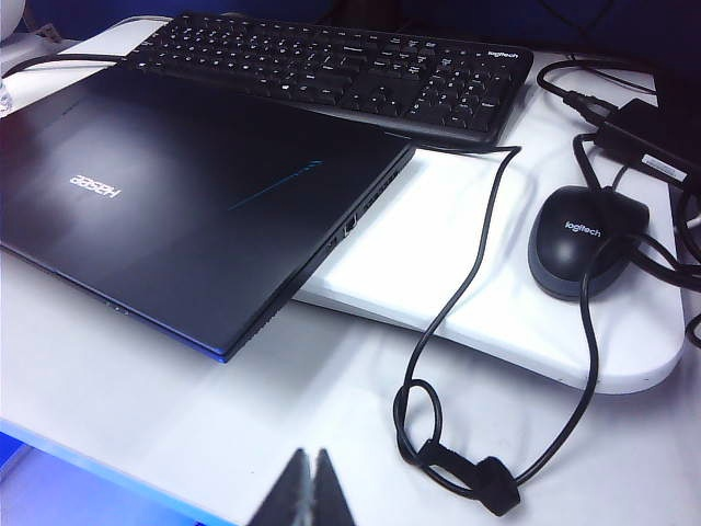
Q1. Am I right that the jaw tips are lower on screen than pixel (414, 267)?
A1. yes

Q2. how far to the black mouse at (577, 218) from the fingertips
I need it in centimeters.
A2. 25.5 centimeters

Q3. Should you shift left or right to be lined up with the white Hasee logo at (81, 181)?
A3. left

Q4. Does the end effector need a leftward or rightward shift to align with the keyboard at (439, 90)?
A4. right

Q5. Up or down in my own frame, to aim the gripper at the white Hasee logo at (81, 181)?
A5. down

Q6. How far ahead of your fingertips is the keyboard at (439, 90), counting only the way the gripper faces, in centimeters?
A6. 41.5 centimeters

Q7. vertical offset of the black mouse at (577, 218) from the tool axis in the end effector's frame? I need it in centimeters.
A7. 5.3 centimeters down

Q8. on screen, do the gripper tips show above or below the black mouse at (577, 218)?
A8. below

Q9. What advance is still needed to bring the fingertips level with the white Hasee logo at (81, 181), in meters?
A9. 0.279 meters

